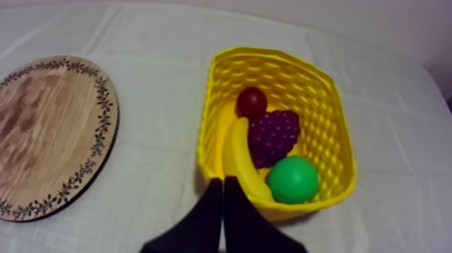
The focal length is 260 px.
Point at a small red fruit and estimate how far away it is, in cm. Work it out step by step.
Pixel: (251, 99)
Endpoints: (237, 106), (266, 98)
Span in pixels = sqrt((266 - 237)**2 + (106 - 98)**2) = 30 px
Real span ~ 4.5 cm
Depth = focal length * real span / span in pixels = 260 * 4.5 / 30 = 39.0 cm
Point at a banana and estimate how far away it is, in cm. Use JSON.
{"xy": [237, 163], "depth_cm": 31.6}
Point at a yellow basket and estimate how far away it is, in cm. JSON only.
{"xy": [298, 88], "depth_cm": 38.6}
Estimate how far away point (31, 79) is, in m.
0.363
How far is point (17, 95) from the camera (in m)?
0.343
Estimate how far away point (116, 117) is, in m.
0.344
